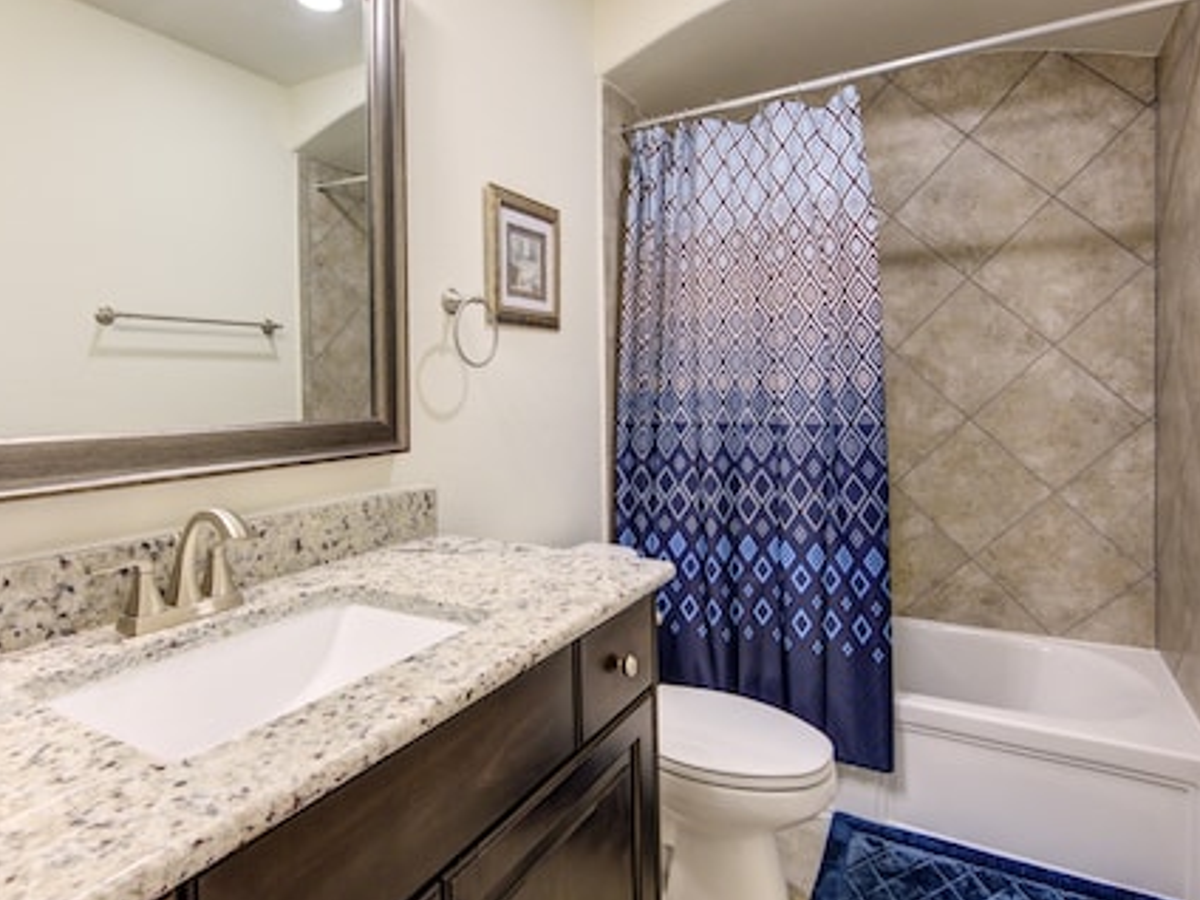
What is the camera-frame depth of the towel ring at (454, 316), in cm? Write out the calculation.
Opposite edges: (455, 288), (474, 369)
True size across the view: about 18.1 cm
Size in the image = sqrt((474 - 455)^2 + (369 - 288)^2) = 83 px
Focal length: about 700 px
Distance = focal length * true size / size in the image = 700 * 18.1 / 83 = 152.7 cm
